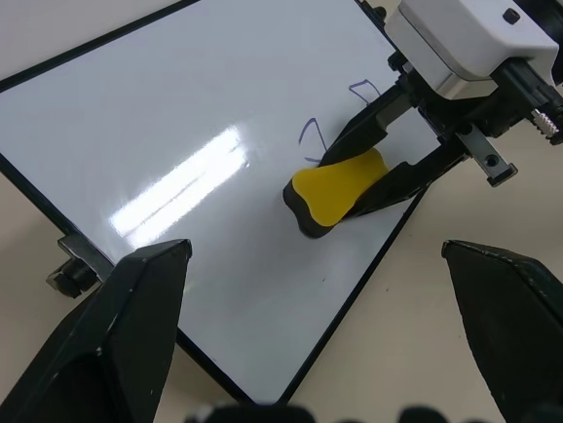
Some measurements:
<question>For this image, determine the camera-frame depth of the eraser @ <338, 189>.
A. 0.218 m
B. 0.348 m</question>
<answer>A. 0.218 m</answer>
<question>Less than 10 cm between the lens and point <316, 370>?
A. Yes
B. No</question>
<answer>B. No</answer>
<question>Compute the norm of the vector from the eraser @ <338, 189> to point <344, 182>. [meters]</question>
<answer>0.007 m</answer>
